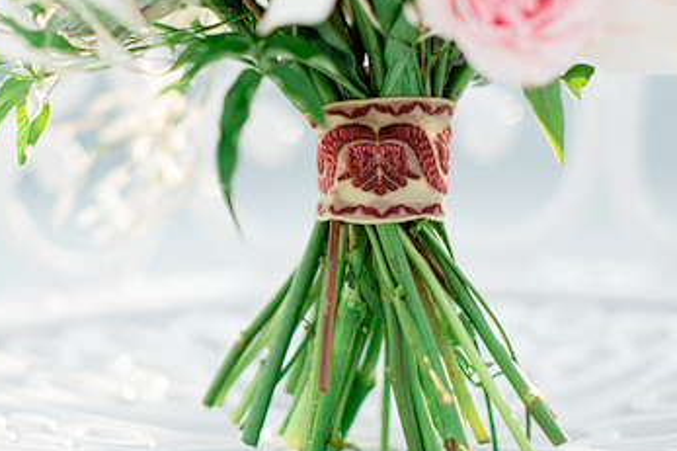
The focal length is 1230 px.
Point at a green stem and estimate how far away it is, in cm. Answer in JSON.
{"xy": [430, 352], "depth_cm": 45.6}
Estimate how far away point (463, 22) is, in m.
0.374
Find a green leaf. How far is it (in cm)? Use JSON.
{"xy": [235, 129], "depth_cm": 41.8}
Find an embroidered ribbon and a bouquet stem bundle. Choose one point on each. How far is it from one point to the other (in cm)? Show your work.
Embroidered ribbon: pixel (385, 161), depth ≈ 47.6 cm
Bouquet stem bundle: pixel (385, 346), depth ≈ 48.2 cm
Difference in the image plane ≈ 7.3 cm
Depth difference = 48.2 - 47.6 = 0.6 cm
Total distance = sqrt(difference in the image plane^2 + depth difference^2) = sqrt(7.3^2 + 0.6^2) = 7.3 cm
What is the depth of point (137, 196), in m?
0.598
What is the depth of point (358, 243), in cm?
48.8
